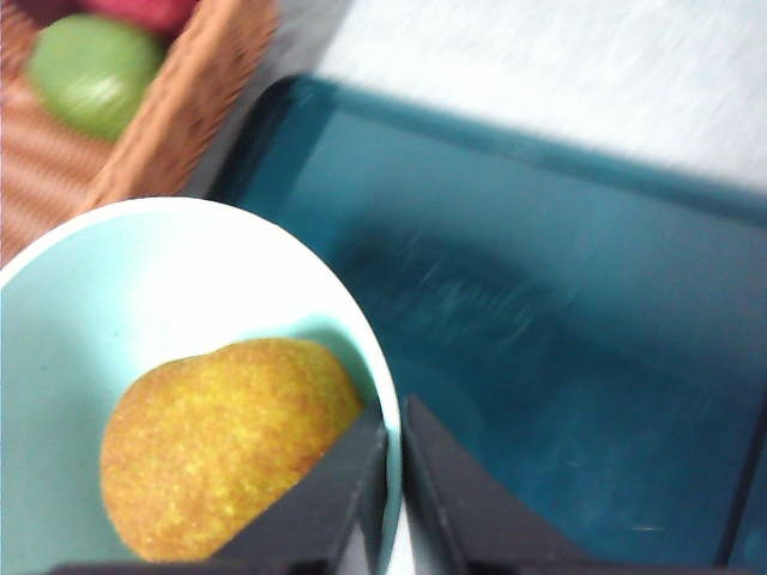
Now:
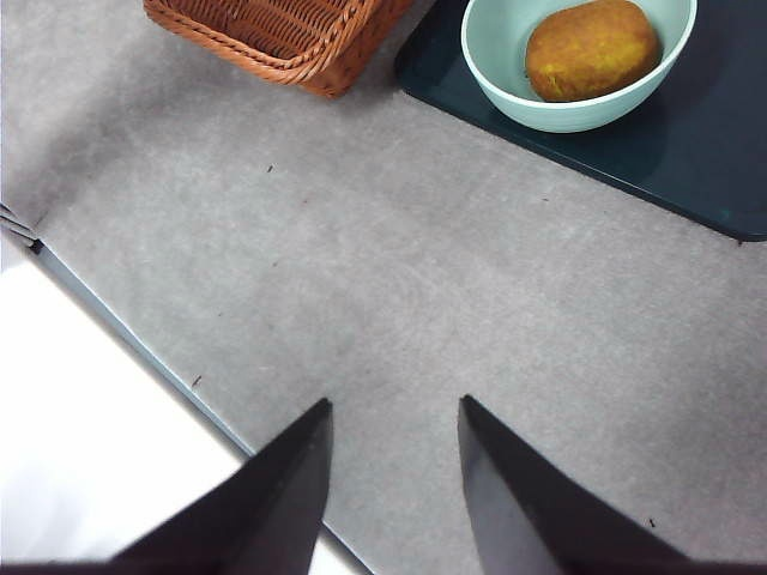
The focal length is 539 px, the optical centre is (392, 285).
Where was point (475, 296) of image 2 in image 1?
out of view
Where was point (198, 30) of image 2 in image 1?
out of view
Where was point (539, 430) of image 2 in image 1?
out of view
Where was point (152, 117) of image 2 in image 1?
out of view
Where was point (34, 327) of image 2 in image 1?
out of view
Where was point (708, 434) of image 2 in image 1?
out of view
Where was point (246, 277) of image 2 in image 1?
out of view
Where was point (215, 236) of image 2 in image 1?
out of view
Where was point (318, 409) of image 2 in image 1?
on the gripper
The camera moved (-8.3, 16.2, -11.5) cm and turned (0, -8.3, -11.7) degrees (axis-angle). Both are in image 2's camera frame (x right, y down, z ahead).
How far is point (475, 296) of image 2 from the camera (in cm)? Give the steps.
Same point in image 1: out of view, so can't triangulate
Estimated depth: about 31.8 cm
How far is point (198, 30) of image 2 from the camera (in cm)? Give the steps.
Same point in image 1: out of view, so can't triangulate
Estimated depth: about 37.9 cm
